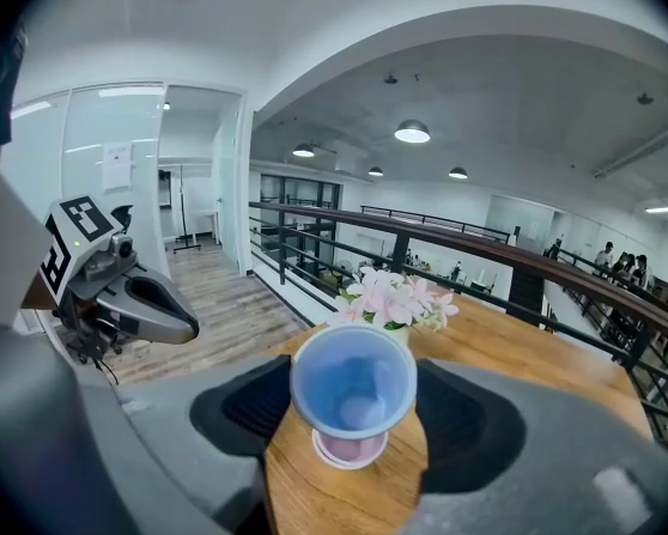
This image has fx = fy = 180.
How far is the spot at x=442, y=125 from me, looking through this camera? Reply in plain English. Answer: Estimated at 10.1 feet.
How far is the spot at x=405, y=195 from me, looking through this camera? Reply in plain English. Answer: The camera is 19.3 feet from the spot at x=405, y=195.
Looking at this photo, what's the depth of the spot at x=472, y=165? Reply in plain English. Answer: Estimated at 12.8 feet.
Checking: how far is the spot at x=240, y=233 from my camera right now? Reply in plain English. Answer: Depth: 7.4 feet.
Which is at less depth: the spot at x=478, y=156 or the spot at x=437, y=399? Reply in plain English. Answer: The spot at x=437, y=399 is closer.
How far does the spot at x=268, y=145 lie from the point of view of this shot? Reply in plain English. Answer: About 13.8 feet from the camera.
Tell me how far it is between the spot at x=437, y=399 and the spot at x=268, y=145. Reply in plain English. Answer: Somewhere around 18.3 feet.
